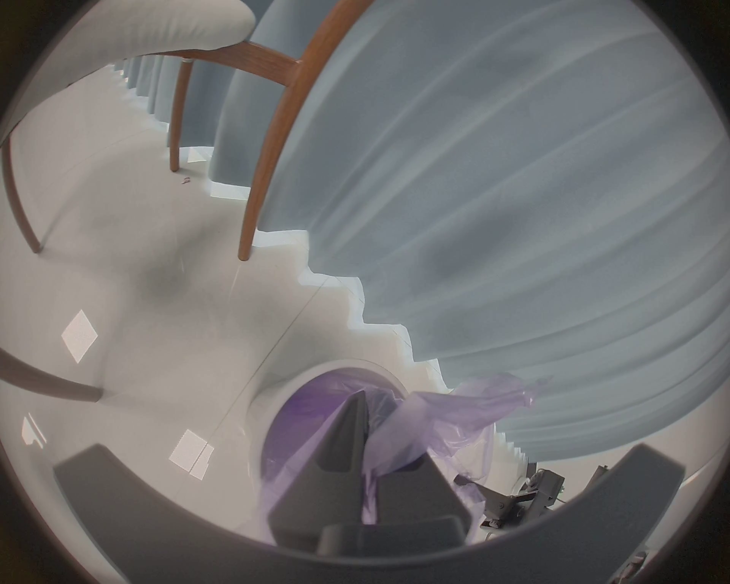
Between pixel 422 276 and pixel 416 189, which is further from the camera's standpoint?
pixel 422 276

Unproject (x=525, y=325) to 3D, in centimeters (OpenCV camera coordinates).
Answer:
(37.0, 7.3, 37.2)

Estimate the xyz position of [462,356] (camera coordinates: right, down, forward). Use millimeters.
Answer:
(331, 214, 611)

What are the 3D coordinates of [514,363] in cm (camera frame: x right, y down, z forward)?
(45.3, 21.2, 48.5)

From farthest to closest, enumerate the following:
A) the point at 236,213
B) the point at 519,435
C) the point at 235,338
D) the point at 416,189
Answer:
the point at 519,435 > the point at 236,213 > the point at 235,338 > the point at 416,189

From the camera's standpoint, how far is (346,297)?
1.873ft

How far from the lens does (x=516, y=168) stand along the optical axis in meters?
0.251

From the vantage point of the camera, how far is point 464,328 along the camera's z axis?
1.593 ft

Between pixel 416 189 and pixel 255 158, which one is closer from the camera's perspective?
pixel 416 189

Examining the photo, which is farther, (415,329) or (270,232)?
(415,329)

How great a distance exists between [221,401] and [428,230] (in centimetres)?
53.7

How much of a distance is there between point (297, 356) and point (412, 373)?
396 mm

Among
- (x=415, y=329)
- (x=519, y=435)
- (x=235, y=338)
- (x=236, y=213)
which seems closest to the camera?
(x=235, y=338)

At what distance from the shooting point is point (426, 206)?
0.329 metres

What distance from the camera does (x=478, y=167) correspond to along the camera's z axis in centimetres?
25.0

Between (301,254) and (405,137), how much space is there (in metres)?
0.383

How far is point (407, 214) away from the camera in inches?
13.43

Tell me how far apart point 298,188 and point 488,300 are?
0.506 meters

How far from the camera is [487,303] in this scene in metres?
0.441

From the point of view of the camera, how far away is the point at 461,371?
61.2 cm

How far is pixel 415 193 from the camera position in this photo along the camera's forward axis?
0.960 ft

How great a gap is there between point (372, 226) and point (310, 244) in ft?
0.666

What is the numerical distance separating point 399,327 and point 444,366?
23.3 cm
